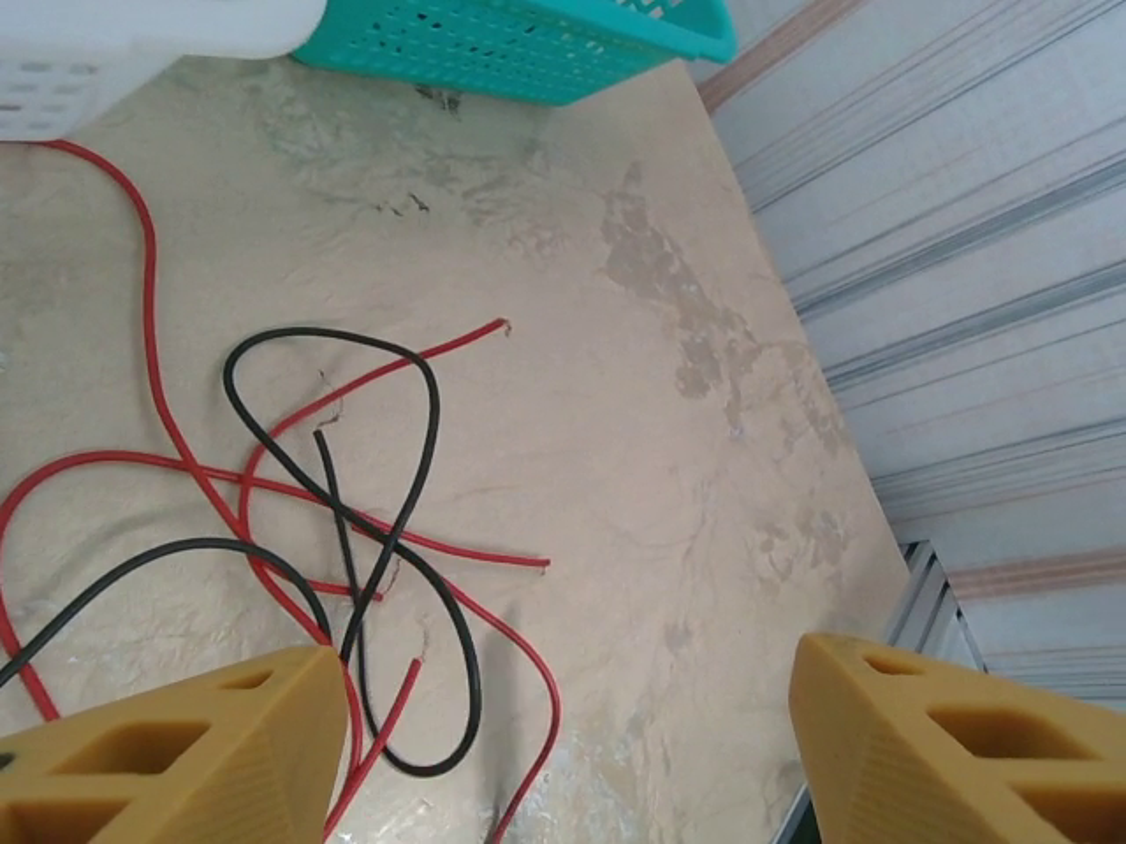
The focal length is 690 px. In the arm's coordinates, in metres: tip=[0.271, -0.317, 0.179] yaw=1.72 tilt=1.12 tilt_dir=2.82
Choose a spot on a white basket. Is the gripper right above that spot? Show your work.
White basket: at (73, 53)
Where the gripper would land: (182, 716)
Offset right in the picture ≈ -0.079 m
Offset up in the picture ≈ 0.115 m
Picture right, in the arm's axes = (cos(yaw), sin(yaw)) = (cos(1.72), sin(1.72)) = (-0.149, 0.989)
Picture up, in the arm's axes = (-sin(yaw), cos(yaw)) = (-0.989, -0.149)
Move = offset right * picture right + offset up * picture up = -0.079 * (-0.149, 0.989) + 0.115 * (-0.989, -0.149) = (-0.102, -0.095) m
Goal = tip + move = (0.271, -0.317) + (-0.102, -0.095) = (0.169, -0.412) m
Length of the move = sqrt((-0.102)^2 + (-0.095)^2) = 0.139 m
Lined up (within 0.02 m)? 0.139 >= 0.02, so no
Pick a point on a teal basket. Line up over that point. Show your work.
Teal basket: at (541, 51)
Where the gripper would land: (182, 716)
Offset right in the picture ≈ 0.071 m
Offset up in the picture ≈ 0.297 m
Picture right, in the arm's axes = (cos(yaw), sin(yaw)) = (cos(1.72), sin(1.72)) = (-0.149, 0.989)
Picture up, in the arm's axes = (-sin(yaw), cos(yaw)) = (-0.989, -0.149)
Move = offset right * picture right + offset up * picture up = 0.071 * (-0.149, 0.989) + 0.297 * (-0.989, -0.149) = (-0.304, 0.026) m
Goal = tip + move = (0.271, -0.317) + (-0.304, 0.026) = (-0.033, -0.291) m
Length of the move = sqrt((-0.304)^2 + 0.026^2) = 0.305 m
Already lined up (within 0.02 m)? 0.305 >= 0.02, so no
